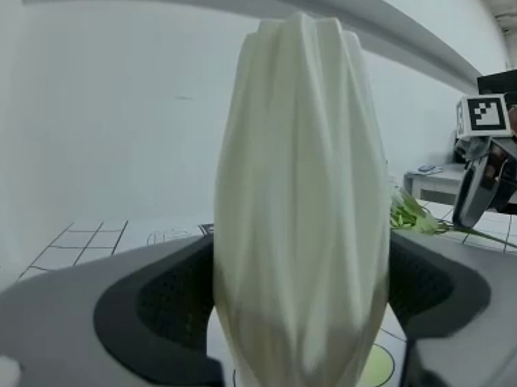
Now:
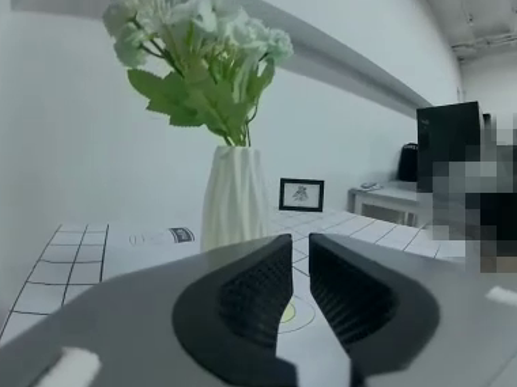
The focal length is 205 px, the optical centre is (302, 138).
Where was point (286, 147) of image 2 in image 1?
hidden
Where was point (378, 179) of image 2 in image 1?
[437, 162]
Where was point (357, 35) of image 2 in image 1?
out of view
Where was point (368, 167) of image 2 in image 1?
[424, 149]
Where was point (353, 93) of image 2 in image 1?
[402, 64]
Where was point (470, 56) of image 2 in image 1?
[514, 26]
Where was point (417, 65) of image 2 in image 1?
[465, 34]
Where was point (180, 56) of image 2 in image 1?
moved
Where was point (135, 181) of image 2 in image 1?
[163, 171]
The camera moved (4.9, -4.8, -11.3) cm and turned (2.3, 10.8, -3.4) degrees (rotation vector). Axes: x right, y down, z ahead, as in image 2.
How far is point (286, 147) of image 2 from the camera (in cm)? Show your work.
Match in image 1: hidden, so can't triangulate
Depth by eye ≈ 87.3 cm
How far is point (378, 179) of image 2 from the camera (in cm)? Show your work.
Match in image 1: (437, 162)
Lens distortion: too large to triangulate
Depth by eye ≈ 140.3 cm
